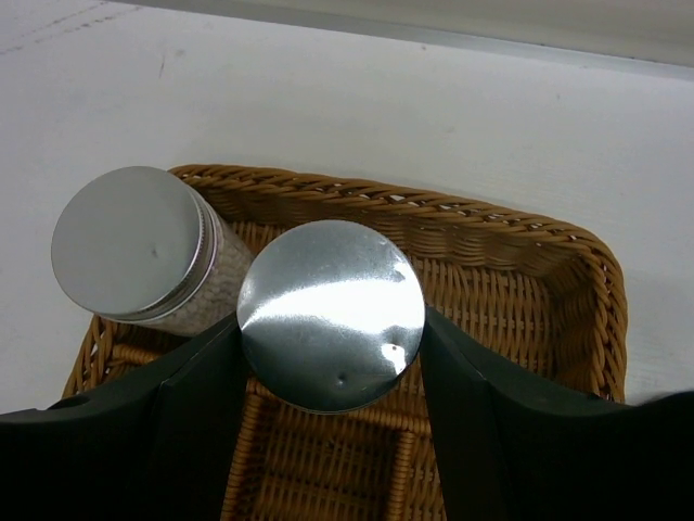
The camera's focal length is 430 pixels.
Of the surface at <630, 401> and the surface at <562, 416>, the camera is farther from the surface at <630, 401>.
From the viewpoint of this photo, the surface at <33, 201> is 0.34 metres away.
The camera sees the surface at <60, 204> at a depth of 0.34 metres.
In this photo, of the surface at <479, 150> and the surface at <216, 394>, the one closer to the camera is the surface at <216, 394>.
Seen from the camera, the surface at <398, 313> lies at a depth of 0.13 metres.
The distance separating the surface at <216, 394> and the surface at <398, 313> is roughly 0.05 metres.
